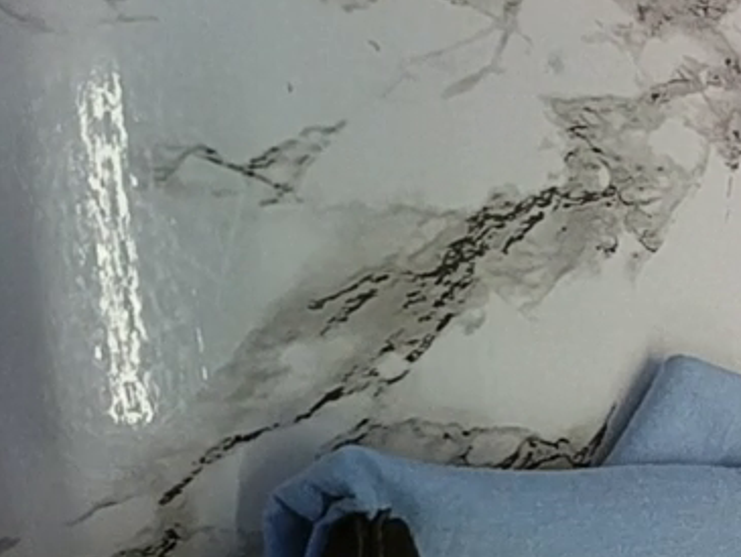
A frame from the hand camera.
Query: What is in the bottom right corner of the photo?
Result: It is a folded piece of light blue fabric.
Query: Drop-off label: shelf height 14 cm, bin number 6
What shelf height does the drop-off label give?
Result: 14 cm
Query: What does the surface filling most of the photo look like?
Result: It is a glossy white marble-look surface with grey and dark veins.
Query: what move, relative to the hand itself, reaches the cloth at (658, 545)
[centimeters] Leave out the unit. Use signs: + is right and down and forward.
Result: +6.8, +4.6, +2.8
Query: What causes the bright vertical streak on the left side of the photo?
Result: Glare from a reflected light
